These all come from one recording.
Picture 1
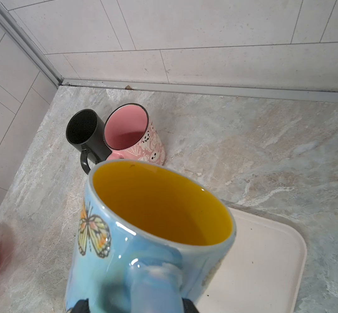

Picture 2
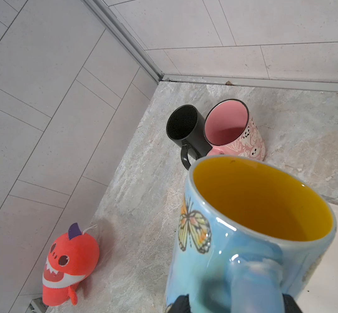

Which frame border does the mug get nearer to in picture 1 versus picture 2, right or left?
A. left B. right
A
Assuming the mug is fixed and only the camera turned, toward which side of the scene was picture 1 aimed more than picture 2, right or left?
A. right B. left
A
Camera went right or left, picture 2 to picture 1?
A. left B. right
B
